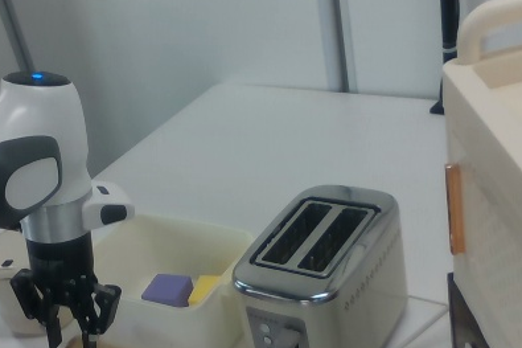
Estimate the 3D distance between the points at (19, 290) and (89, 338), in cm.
10.4
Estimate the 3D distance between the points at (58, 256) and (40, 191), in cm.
12.1
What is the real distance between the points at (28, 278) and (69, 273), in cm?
8.5
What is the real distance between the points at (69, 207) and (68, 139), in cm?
7.7
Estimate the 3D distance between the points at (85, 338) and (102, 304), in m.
0.064
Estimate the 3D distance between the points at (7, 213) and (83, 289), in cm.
18.8
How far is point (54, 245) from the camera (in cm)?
90.5
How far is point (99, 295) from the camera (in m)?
0.948
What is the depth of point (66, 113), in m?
0.827
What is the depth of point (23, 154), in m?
0.778
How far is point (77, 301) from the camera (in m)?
0.954
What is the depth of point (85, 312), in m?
0.966
